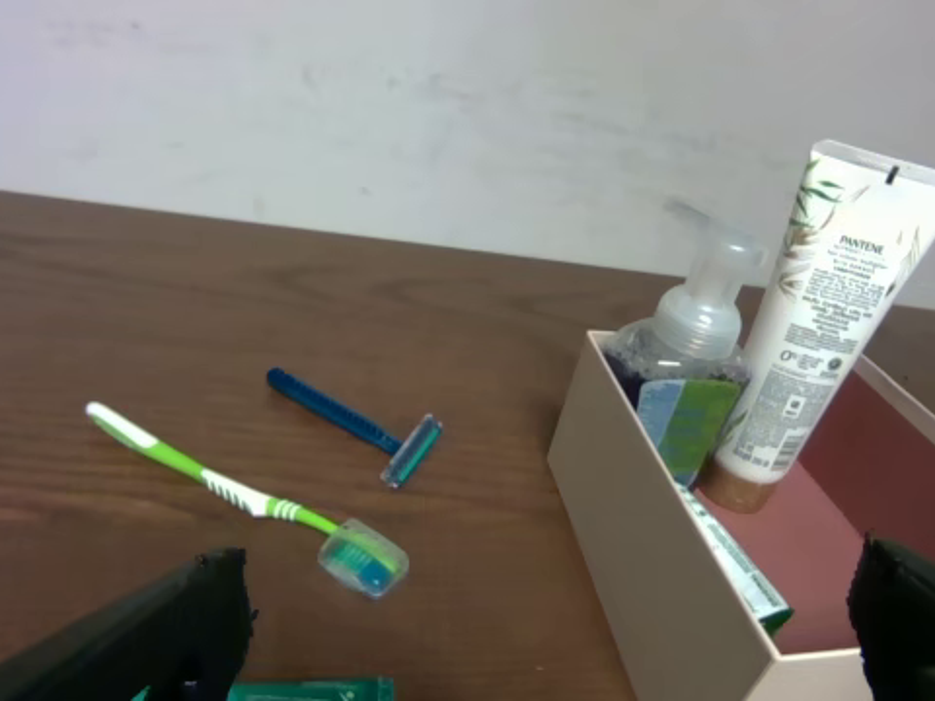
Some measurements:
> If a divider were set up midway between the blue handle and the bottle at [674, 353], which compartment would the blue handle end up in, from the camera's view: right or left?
Left
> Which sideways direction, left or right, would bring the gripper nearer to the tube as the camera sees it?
Right
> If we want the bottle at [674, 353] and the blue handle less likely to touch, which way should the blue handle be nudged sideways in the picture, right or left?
Left
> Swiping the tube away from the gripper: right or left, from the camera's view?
Right
